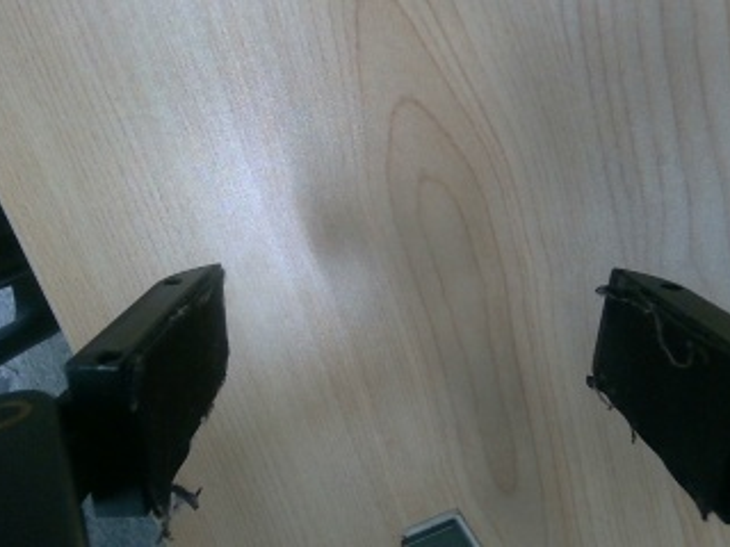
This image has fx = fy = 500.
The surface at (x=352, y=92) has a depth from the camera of 13.4 centimeters.
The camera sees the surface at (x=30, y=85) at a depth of 14.0 centimeters.
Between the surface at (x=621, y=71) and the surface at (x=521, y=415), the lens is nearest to the surface at (x=621, y=71).
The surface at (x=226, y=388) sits 15.9 centimeters from the camera.
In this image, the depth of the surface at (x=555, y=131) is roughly 13.2 centimeters.
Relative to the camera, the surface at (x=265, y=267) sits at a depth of 14.8 centimeters.
